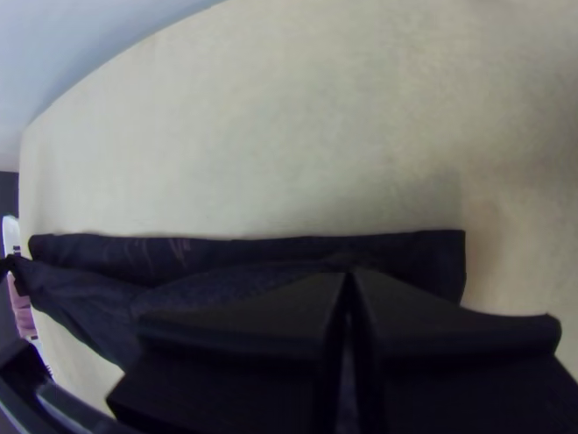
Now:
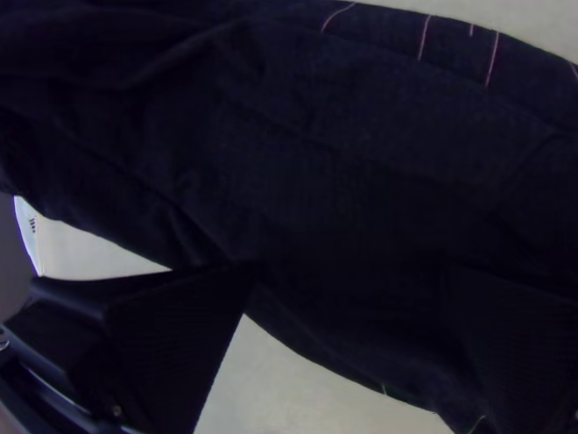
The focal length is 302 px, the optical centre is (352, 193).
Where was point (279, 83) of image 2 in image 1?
[107, 280]
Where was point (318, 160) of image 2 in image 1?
[123, 309]
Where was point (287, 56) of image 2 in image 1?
[105, 268]
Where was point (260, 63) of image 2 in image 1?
[101, 271]
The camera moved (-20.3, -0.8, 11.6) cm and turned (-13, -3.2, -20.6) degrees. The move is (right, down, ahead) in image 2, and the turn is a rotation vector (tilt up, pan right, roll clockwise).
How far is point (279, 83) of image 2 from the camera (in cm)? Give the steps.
In image 1: (107, 280)
Lens distortion: too large to triangulate
Depth ≈ 11.3 cm
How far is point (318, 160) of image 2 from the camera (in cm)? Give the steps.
In image 1: (123, 309)
Lens distortion: too large to triangulate
Depth ≈ 11.0 cm
